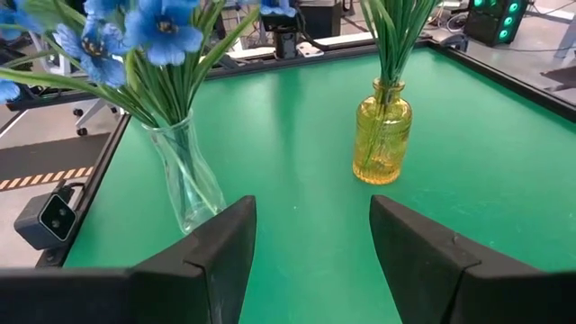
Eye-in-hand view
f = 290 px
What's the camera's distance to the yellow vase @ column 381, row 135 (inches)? I'd estimate 13.4 inches.
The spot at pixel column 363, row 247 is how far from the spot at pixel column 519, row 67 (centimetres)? ~299.9 centimetres
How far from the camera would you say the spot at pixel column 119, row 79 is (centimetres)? About 16.9 centimetres from the camera.
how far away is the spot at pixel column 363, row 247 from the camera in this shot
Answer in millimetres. 310 millimetres or so.
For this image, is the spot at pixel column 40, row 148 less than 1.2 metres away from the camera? no
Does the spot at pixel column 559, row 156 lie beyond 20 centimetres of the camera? yes
